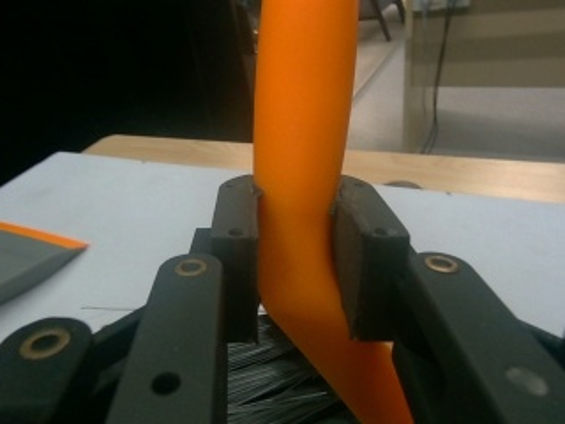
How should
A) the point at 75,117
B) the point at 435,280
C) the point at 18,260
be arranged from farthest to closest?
the point at 75,117 → the point at 18,260 → the point at 435,280

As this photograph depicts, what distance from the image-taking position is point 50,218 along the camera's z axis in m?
0.462

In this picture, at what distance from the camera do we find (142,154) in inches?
23.52

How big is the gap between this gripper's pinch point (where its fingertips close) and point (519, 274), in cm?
24.8

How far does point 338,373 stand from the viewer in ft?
0.301

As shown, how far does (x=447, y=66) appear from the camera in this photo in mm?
1365

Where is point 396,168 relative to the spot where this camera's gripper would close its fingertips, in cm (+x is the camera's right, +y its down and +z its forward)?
(12.9, -5.7, 34.2)

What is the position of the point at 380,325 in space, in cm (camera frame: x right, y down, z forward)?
(2.1, 2.4, 8.2)

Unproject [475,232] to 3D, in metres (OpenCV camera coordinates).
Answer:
(0.163, 0.017, 0.331)

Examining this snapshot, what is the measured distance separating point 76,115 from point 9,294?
2.518 feet

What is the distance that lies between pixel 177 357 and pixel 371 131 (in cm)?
202.4

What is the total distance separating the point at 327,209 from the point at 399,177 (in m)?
0.368

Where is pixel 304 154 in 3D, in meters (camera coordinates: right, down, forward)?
(0.005, -0.013, 0.086)

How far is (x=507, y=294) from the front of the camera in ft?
0.910

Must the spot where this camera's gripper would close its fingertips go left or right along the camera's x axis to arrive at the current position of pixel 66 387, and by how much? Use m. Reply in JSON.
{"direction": "left", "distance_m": 0.032}

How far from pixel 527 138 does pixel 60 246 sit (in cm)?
163.5

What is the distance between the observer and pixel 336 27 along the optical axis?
8.4 cm

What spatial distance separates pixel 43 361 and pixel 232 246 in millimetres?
36

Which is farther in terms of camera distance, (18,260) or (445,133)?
(445,133)

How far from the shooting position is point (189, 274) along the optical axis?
0.069 meters

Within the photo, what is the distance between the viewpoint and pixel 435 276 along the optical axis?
0.231 feet

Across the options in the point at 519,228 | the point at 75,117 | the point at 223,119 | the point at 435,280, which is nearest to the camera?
the point at 435,280

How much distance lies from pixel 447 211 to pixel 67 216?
1.399 ft

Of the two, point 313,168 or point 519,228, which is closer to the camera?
point 313,168

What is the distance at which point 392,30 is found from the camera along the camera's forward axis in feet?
11.367

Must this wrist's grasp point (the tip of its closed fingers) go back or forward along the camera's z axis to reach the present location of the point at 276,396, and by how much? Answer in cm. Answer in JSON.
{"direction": "forward", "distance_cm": 12.5}

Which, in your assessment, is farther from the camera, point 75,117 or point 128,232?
point 75,117
